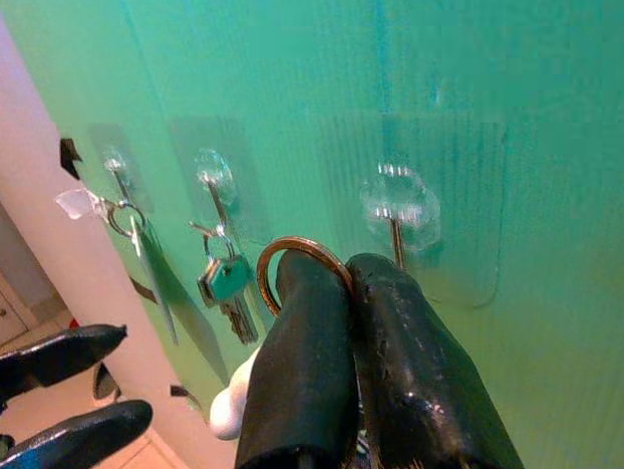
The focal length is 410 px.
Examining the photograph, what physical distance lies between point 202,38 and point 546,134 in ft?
0.365

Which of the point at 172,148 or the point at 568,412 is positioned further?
the point at 172,148

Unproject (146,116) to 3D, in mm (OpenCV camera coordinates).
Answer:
(-78, -56, 189)

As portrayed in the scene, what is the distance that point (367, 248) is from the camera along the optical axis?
13.2cm

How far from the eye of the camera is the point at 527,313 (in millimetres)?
104

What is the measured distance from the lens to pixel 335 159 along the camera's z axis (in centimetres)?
12.2

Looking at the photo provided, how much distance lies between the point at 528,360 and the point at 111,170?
0.244 m

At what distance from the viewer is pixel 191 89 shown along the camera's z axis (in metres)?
0.154

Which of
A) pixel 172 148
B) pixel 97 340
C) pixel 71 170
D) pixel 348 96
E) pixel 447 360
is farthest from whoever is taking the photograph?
pixel 71 170

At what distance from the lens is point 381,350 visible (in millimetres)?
65

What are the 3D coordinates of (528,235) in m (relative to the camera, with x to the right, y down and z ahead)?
(0.050, 0.000, 0.094)

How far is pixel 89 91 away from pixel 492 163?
21.9 centimetres

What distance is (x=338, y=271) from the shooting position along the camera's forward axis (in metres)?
0.093

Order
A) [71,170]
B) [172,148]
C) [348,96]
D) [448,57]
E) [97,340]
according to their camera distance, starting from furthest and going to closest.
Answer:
1. [71,170]
2. [97,340]
3. [172,148]
4. [348,96]
5. [448,57]

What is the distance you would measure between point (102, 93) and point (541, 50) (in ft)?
0.682

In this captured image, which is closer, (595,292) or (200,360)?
(595,292)

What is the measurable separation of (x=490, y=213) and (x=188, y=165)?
5.34 inches

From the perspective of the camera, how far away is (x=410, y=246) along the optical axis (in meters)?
0.119

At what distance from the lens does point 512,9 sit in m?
0.074

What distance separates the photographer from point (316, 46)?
4.19 inches

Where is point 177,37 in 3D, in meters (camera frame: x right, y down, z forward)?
(-0.049, -0.072, 0.145)

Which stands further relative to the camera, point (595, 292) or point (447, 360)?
point (595, 292)

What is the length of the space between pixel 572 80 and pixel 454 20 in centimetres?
2.6
